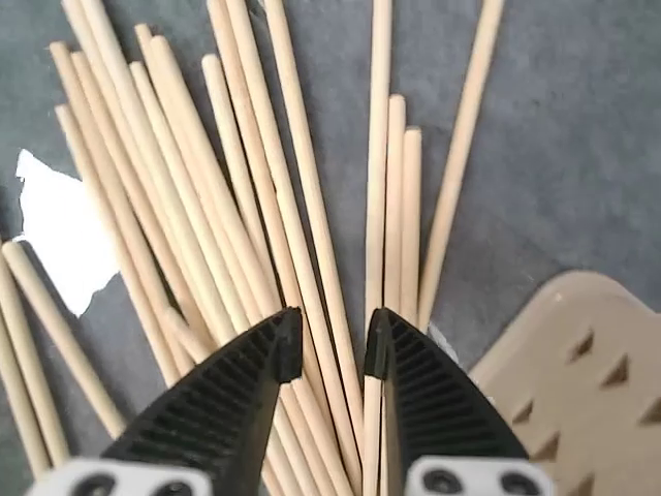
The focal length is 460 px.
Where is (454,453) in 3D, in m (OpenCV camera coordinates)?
(0.020, 0.036, 0.082)

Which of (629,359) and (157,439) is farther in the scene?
(629,359)

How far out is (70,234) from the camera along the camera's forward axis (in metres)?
0.16

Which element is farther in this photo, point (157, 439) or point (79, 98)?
point (79, 98)

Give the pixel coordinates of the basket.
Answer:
(579, 381)

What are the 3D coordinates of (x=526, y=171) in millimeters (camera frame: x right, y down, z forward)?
(62, -26, 156)

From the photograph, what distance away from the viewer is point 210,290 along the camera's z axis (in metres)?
0.16

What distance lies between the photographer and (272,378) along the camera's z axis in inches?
4.35

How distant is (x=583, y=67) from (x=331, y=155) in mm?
85

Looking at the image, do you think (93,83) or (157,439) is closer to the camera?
(157,439)

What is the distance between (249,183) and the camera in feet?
0.50

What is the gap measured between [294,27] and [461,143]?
0.210ft

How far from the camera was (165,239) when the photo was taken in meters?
0.16

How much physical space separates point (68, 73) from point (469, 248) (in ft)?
0.47

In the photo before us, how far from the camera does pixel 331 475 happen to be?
16.6cm

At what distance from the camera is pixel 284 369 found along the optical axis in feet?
0.39

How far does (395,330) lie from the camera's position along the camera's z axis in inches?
4.75

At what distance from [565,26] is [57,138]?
16.7 centimetres
